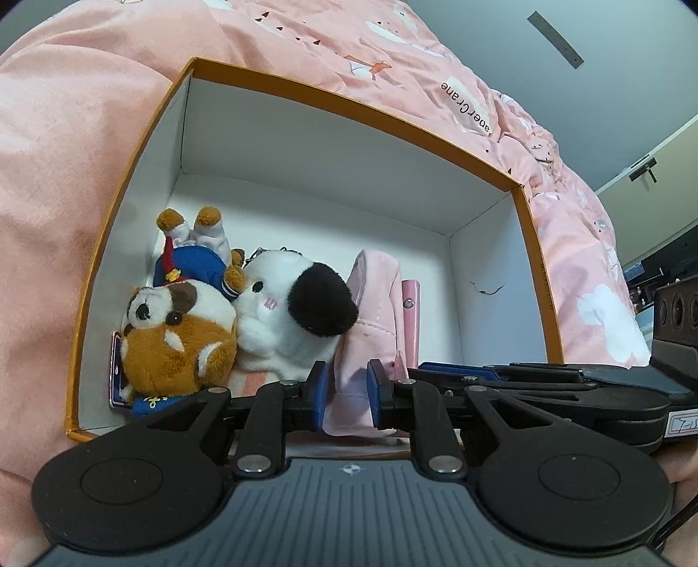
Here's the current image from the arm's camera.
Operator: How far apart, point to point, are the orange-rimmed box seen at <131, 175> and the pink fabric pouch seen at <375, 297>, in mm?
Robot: about 141mm
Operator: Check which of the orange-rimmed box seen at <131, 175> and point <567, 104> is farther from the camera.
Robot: point <567, 104>
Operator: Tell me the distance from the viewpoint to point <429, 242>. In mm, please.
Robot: about 345mm
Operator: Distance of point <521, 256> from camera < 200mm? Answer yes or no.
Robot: no
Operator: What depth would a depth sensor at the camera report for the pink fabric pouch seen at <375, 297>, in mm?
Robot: about 179mm
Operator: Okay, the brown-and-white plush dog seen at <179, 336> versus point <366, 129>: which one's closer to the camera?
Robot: the brown-and-white plush dog seen at <179, 336>
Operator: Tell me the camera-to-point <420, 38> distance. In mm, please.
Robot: about 839mm
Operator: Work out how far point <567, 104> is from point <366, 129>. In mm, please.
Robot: about 2009mm
